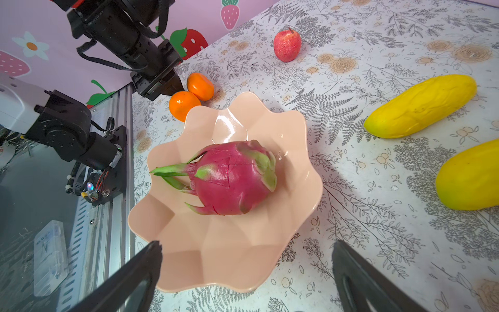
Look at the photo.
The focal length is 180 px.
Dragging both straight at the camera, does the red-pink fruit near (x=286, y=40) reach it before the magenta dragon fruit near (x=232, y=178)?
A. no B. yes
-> A. no
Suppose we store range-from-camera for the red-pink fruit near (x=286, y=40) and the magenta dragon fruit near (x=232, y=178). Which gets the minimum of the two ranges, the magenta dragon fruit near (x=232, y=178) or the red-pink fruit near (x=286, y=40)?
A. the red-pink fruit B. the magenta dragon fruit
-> B. the magenta dragon fruit
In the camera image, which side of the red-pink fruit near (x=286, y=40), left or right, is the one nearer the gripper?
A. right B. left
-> B. left
